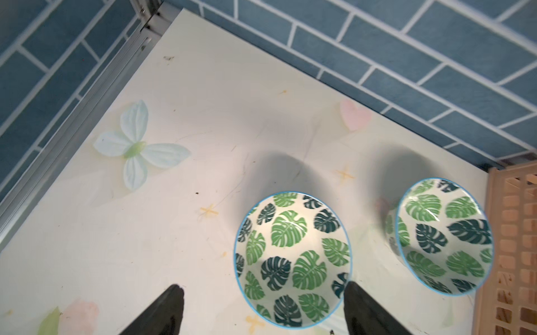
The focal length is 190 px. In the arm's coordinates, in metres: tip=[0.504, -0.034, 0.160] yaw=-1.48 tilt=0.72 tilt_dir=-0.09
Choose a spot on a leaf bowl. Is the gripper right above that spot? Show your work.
Leaf bowl: pixel (293, 257)
Where the gripper would land: (246, 250)
Error right in the image ~ 0.061 m
Error up in the image ~ -0.011 m
Image right, in the arm's axes = (cos(yaw), sin(yaw)) = (cos(-1.48), sin(-1.48)) = (0.091, -0.996)
Image up, in the arm's axes = (-sin(yaw), cos(yaw)) = (0.996, 0.091)
Move = error right * image right + error up * image up = 0.061 * (0.091, -0.996) + (-0.011) * (0.996, 0.091) = (-0.005, -0.062) m
Goal = tip + move = (0.504, -0.034) + (-0.005, -0.062) = (0.499, -0.096) m
Length of the move = sqrt((-0.005)**2 + (-0.062)**2) = 0.062 m
Lined up (within 0.02 m)? 0.062 >= 0.02, so no
